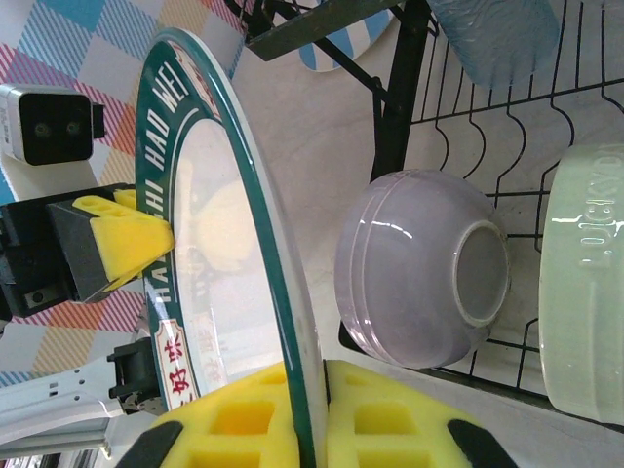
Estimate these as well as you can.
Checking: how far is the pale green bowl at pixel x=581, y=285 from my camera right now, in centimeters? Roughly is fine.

16 centimeters.

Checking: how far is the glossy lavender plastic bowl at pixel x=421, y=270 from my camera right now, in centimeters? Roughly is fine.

24 centimeters.

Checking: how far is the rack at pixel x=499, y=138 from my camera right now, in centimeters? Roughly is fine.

35 centimeters.

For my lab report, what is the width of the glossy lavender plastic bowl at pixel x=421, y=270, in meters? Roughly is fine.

0.13 meters.

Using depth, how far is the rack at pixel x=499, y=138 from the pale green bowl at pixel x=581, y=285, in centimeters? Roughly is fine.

23 centimeters.

